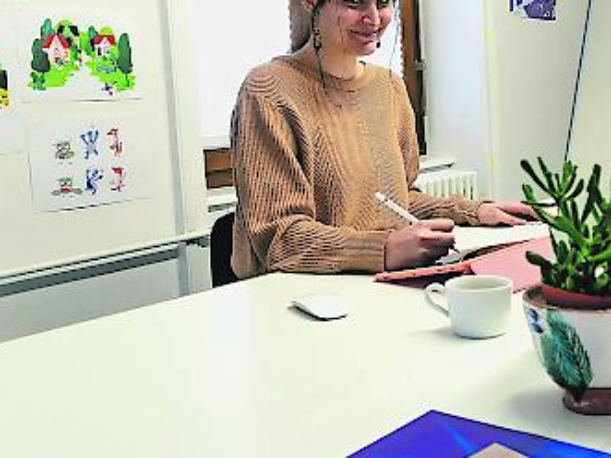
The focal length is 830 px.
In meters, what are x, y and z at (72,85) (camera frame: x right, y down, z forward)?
(-0.56, -0.35, 2.07)

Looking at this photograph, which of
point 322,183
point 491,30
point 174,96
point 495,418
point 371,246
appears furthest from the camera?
point 491,30

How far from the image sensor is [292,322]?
1.06 metres

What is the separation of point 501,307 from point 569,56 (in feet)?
9.95

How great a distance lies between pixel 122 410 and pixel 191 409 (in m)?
0.06

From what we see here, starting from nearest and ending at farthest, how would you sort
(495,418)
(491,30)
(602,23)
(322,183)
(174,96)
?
(495,418)
(602,23)
(322,183)
(174,96)
(491,30)

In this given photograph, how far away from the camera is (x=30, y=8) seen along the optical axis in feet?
6.52

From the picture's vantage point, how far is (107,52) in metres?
2.13

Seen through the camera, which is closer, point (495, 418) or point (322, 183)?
point (495, 418)

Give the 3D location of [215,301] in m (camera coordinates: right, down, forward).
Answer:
(-0.12, 0.10, 1.19)

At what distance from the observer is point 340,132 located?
66.2 inches

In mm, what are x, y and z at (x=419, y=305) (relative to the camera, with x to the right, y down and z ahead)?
(151, 101, 1095)

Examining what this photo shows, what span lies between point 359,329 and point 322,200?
25.6 inches

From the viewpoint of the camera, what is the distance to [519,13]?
3.32m

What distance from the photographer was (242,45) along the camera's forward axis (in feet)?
8.98

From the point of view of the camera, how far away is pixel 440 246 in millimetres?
1270

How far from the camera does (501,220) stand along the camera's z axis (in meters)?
1.62

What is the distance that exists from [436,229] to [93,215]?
1.14m

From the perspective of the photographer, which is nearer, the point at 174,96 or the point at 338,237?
the point at 338,237

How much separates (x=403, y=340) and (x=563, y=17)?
10.0 ft

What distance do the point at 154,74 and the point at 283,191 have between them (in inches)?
35.0

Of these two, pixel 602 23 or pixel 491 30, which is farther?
pixel 491 30

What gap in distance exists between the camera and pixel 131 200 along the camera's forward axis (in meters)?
2.22
